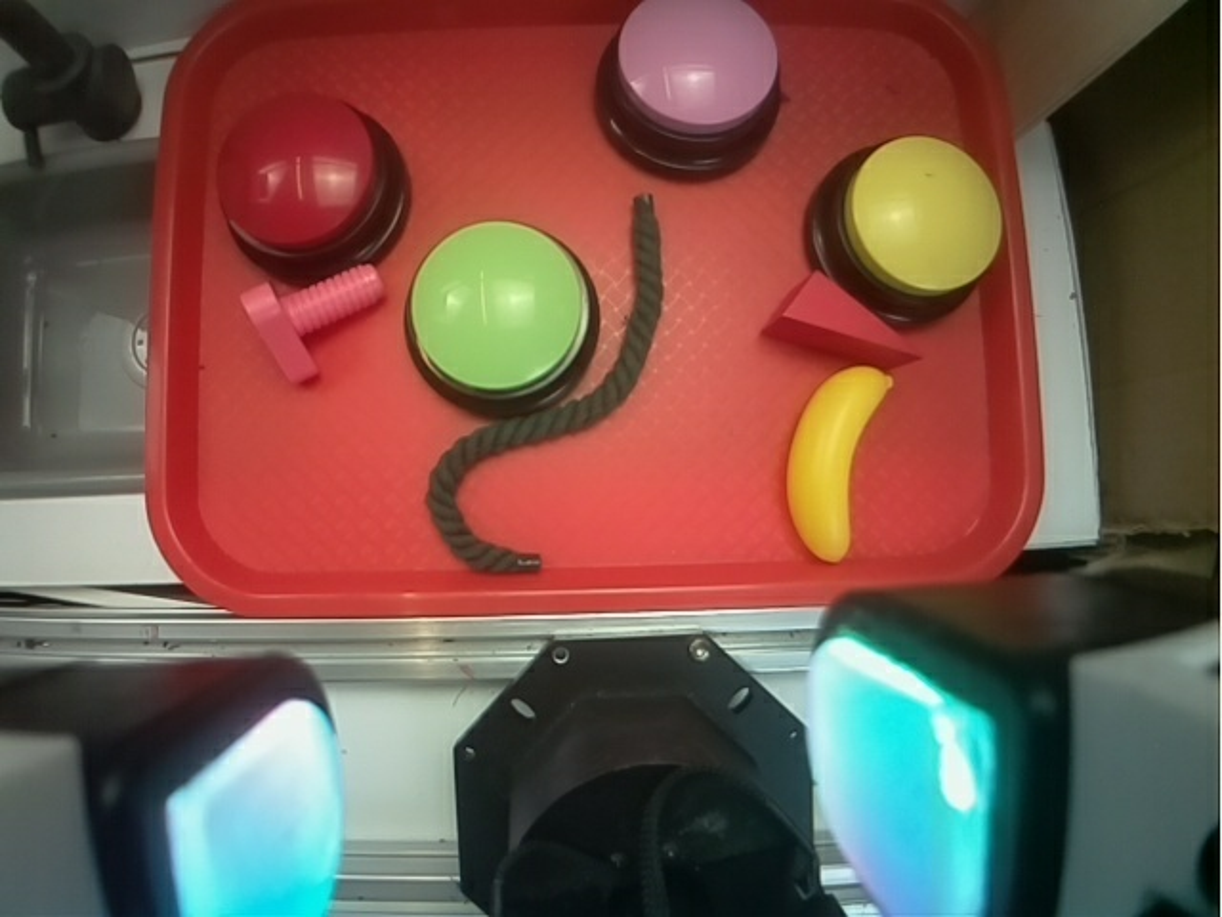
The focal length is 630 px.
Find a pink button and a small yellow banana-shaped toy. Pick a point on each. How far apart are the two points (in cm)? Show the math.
Pink button: at (695, 69), depth ≈ 26.2 cm
Small yellow banana-shaped toy: at (837, 463), depth ≈ 26.6 cm
Difference in the image plane ≈ 17.9 cm
Depth difference = 26.6 - 26.2 = 0.4 cm
Total distance = √(difference in the image plane² + depth difference²) = √(17.9² + 0.4²) = 17.9 cm
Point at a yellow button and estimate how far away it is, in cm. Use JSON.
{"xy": [919, 216], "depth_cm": 25.8}
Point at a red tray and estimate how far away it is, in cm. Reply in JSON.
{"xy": [592, 554], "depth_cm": 28.6}
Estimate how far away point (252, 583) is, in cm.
27.5
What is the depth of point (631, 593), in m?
0.275
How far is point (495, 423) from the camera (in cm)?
28.6
